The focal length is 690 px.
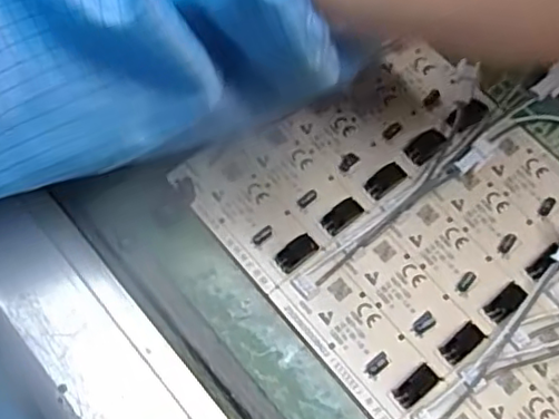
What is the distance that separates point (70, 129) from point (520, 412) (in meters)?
0.19

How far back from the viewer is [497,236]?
0.28 m

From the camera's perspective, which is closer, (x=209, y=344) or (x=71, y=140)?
(x=71, y=140)

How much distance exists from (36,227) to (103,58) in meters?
0.09

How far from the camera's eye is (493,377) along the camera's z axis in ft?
0.86

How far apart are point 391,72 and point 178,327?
0.15 meters

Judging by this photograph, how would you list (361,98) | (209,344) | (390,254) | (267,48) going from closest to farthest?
(267,48), (209,344), (390,254), (361,98)

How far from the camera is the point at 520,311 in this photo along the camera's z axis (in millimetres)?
266

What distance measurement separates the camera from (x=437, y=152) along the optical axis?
29.3cm

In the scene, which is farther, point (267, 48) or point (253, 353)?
point (253, 353)

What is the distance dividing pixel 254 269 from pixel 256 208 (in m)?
0.03

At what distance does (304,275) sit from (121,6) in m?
0.13

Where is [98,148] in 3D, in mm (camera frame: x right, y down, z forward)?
(-57, -19, 216)

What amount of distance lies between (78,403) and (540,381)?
0.553ft

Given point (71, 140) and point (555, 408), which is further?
point (555, 408)

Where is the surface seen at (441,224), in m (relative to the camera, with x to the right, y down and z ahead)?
(0.065, 0.006, 0.284)

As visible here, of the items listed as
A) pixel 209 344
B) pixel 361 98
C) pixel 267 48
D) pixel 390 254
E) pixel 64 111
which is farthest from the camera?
pixel 361 98

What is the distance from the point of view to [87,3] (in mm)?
186

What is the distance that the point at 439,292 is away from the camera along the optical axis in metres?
0.27

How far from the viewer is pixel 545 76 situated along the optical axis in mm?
295

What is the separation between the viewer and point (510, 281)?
27.4 centimetres

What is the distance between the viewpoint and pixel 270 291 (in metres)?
0.27

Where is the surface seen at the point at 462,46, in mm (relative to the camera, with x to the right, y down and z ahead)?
(54, -49, 209)
